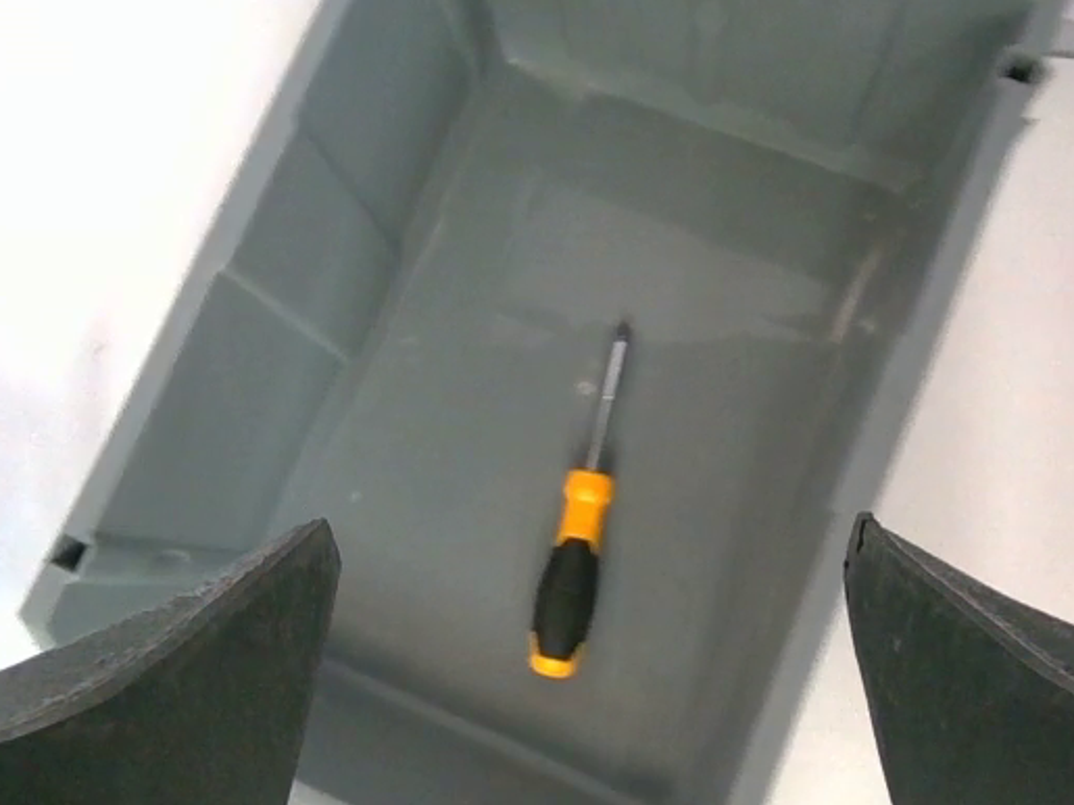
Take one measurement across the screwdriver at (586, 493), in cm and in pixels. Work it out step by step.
True size ≈ 19.6 cm
Opposite edges: (550, 676), (620, 324)
Size in pixels = √((620 − 550)² + (676 − 324)²) = 359 px
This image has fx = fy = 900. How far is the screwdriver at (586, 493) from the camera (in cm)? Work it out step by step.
Depth = focal length × true size ÷ size in pixels = 900 × 19.6 ÷ 359 = 49.1 cm
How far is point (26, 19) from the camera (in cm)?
58.4
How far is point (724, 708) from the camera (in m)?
0.441
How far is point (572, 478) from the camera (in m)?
0.479
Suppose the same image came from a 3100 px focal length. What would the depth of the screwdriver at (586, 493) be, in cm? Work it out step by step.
Depth = focal length × true size ÷ size in pixels = 3100 × 19.6 ÷ 359 = 169.2 cm
